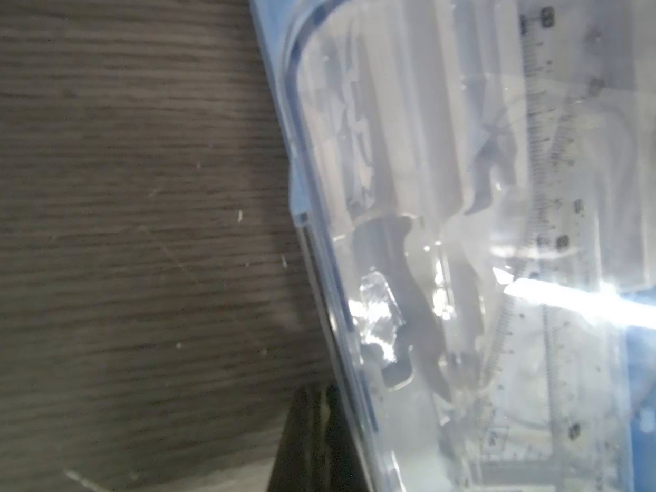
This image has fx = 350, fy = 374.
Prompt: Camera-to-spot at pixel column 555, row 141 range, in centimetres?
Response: 8.8 cm

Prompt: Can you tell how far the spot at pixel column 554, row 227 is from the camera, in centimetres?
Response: 9.3 cm

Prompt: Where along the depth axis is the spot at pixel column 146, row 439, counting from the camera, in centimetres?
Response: 9.2 cm

